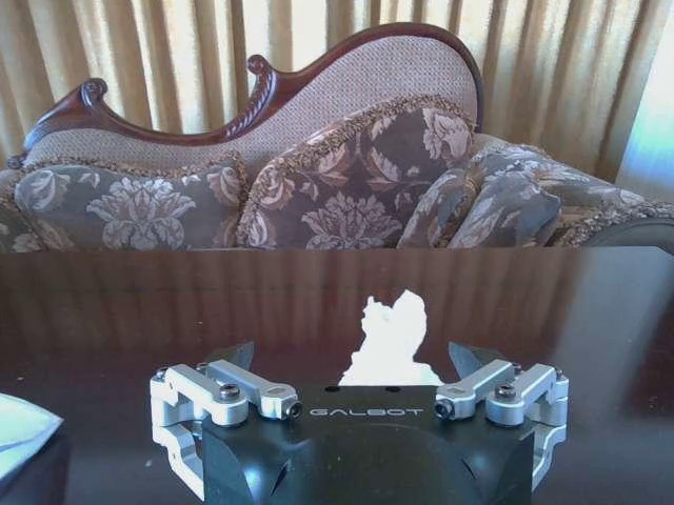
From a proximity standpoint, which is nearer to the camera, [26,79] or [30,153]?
[30,153]

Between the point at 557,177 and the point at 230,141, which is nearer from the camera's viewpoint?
the point at 557,177

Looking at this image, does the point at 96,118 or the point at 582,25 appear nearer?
the point at 96,118

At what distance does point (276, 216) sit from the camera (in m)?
1.278

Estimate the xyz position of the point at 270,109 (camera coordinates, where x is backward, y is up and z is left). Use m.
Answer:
(-1.470, 0.520, 0.223)

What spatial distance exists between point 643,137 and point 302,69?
139.8cm

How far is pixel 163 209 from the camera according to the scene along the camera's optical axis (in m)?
1.289

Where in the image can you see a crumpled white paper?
(392, 337)

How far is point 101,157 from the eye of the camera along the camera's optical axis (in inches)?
54.26

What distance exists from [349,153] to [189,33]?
1.089 metres

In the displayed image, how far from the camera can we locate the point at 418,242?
42.38 inches

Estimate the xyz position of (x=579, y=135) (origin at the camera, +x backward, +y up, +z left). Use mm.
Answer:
(-2133, 627, -1288)

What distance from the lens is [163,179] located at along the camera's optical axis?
4.319 feet

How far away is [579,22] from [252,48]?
1530 mm

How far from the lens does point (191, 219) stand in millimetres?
1300

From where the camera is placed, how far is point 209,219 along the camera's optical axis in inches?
51.77

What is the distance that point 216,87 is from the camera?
191.2 centimetres

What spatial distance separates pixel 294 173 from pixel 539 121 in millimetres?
1470
